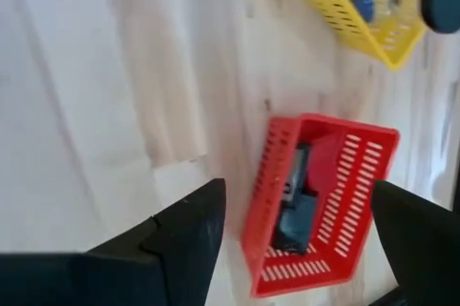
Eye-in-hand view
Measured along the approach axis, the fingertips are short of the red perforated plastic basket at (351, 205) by 0.167 meters.
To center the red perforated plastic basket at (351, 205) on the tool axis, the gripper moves 0.068 meters to the right and 0.110 meters down.
